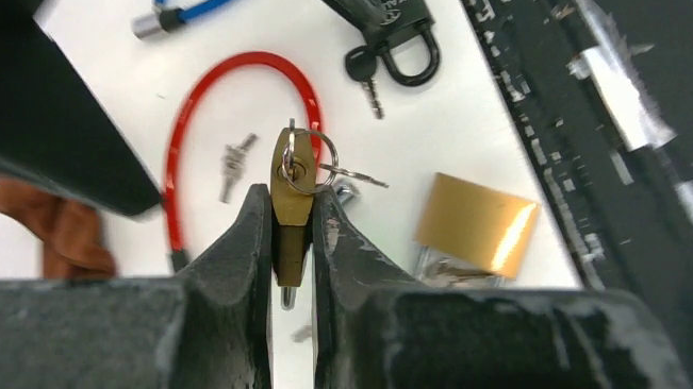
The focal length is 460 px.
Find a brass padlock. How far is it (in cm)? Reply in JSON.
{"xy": [477, 223], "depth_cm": 29.5}
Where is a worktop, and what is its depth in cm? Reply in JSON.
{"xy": [441, 108], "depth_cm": 33.7}
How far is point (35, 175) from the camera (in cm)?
12.4
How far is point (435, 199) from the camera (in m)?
0.31
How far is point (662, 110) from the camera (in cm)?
26.7
